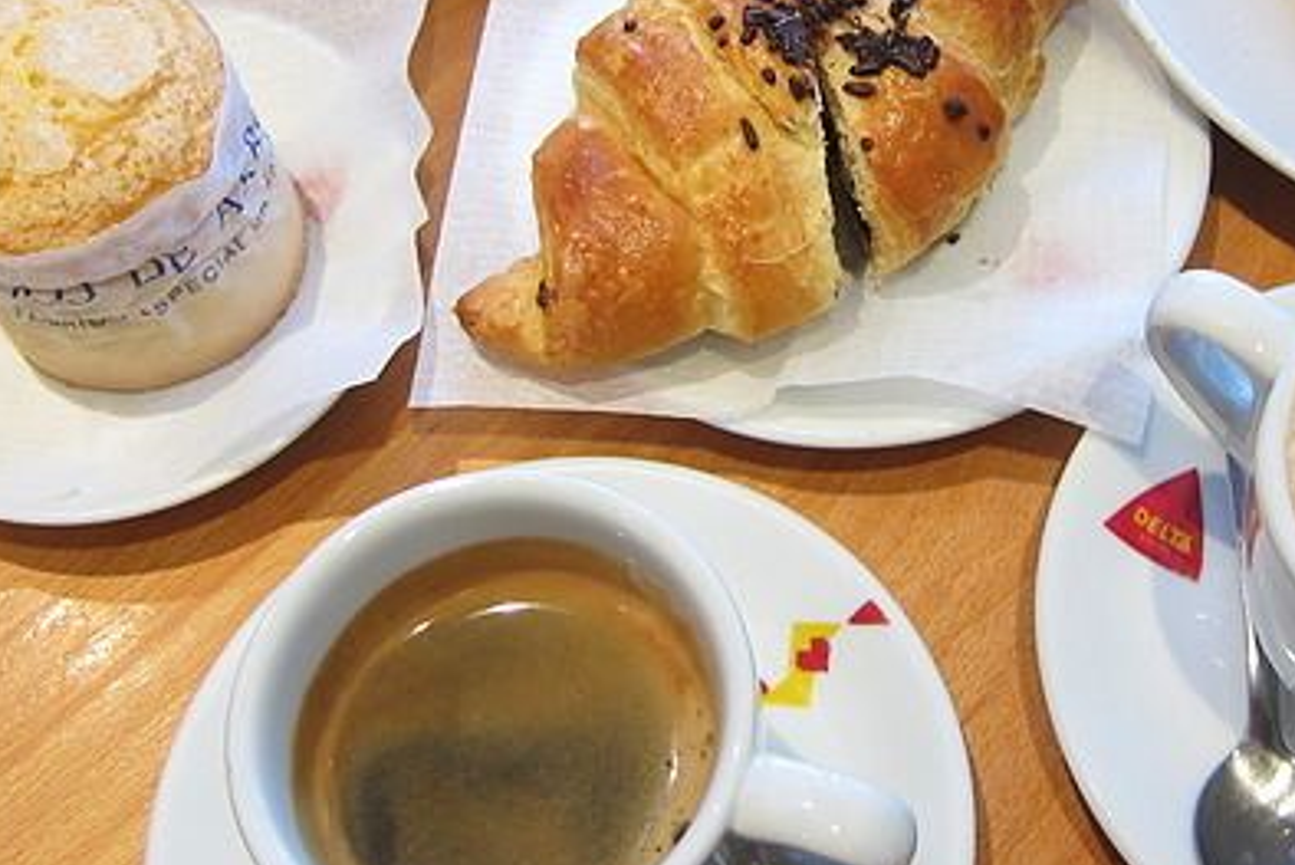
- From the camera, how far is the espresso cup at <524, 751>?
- 35.4 centimetres
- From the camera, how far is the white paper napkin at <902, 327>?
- 44.7 centimetres
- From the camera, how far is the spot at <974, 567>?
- 42.3 centimetres
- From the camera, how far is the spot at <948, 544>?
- 42.5 centimetres
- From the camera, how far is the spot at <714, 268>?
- 42.8 centimetres
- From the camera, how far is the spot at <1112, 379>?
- 42.1 centimetres
